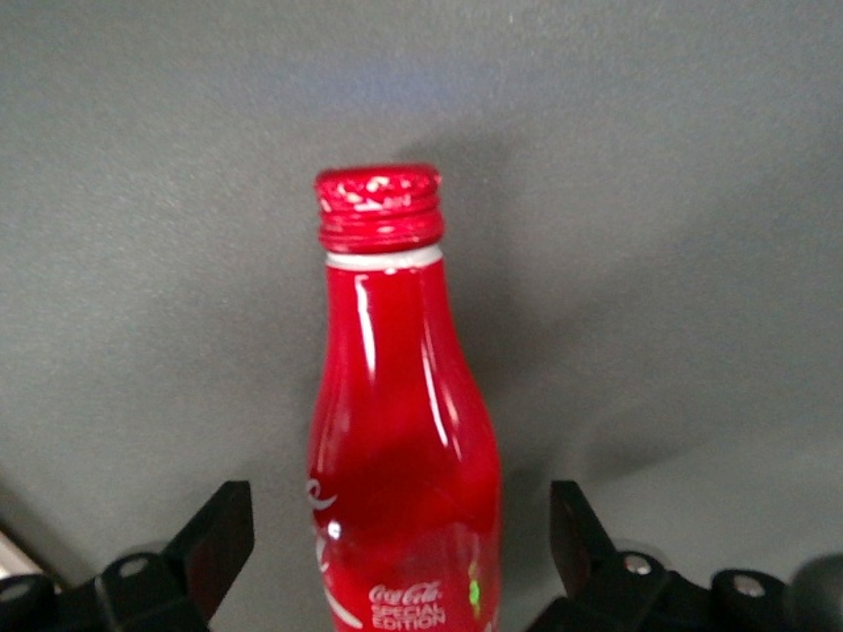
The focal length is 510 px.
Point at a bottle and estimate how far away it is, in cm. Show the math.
Pixel: (395, 435)
Edge pixels: (318, 398), (481, 398)
Size in pixels = 481 − 318 = 163 px
True size ≈ 4.0 cm
Distance from the camera = focal length × true size ÷ size in pixels = 510 × 4.0 ÷ 163 = 12.5 cm
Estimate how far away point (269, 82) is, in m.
0.128
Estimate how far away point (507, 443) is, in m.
0.158
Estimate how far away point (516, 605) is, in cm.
17.7
